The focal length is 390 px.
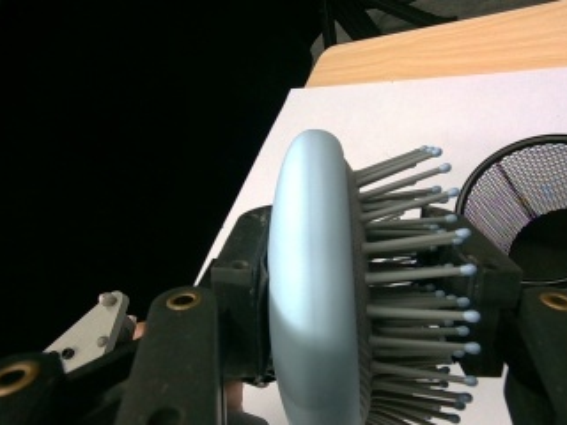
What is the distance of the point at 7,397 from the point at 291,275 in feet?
0.14

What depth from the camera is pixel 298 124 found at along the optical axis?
567 millimetres

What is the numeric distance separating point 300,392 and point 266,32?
4.929ft

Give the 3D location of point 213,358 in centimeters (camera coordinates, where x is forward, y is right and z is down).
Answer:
(5.8, -1.0, 2.2)

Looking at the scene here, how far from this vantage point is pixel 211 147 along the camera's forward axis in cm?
128.6

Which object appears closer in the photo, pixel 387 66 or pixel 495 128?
pixel 495 128

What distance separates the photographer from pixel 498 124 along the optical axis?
33.5 centimetres

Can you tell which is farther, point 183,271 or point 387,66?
point 183,271

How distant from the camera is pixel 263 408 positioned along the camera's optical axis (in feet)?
1.31

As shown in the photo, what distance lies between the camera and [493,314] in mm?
73

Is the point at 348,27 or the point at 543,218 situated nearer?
the point at 543,218

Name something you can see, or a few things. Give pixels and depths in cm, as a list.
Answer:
- grey bristles [413, 273]: 8.3 cm

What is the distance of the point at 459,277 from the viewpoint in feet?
0.26

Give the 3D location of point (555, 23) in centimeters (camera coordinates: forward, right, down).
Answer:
(35.7, 26.9, -18.7)

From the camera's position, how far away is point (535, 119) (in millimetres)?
312

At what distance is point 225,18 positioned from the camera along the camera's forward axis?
1.27 metres

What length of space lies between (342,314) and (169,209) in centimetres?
118.8

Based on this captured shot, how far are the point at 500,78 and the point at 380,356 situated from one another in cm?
36.6
